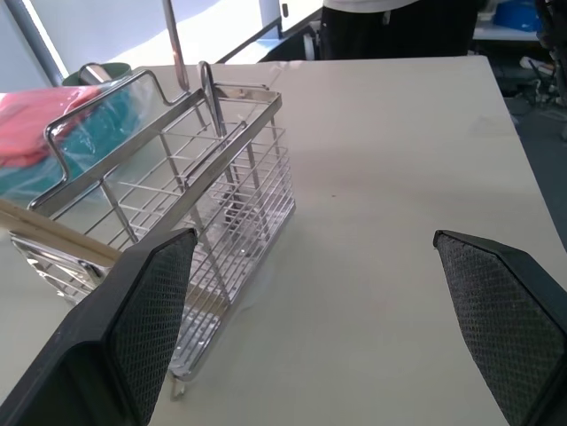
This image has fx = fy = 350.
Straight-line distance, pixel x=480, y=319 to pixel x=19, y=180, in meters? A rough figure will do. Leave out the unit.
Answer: 0.49
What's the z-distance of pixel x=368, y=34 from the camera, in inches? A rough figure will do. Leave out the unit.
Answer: 32
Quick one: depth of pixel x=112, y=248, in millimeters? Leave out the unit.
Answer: 211
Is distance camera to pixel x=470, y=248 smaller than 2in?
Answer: No.
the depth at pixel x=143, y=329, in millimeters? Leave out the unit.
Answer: 67
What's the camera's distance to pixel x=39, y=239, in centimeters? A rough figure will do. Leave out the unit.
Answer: 18
